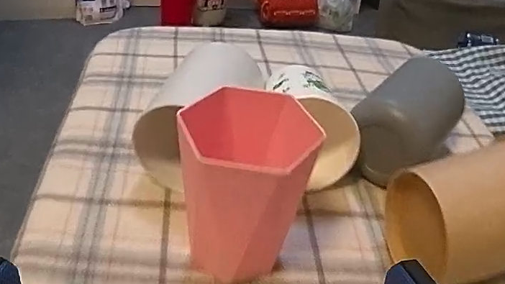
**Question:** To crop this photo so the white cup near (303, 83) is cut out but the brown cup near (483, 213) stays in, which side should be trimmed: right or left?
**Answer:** Left

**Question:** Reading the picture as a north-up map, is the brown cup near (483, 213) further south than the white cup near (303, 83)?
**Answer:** Yes

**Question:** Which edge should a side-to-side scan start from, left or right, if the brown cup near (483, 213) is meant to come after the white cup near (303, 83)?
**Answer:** Left

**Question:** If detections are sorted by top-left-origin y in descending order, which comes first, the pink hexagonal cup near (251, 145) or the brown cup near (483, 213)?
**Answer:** The brown cup

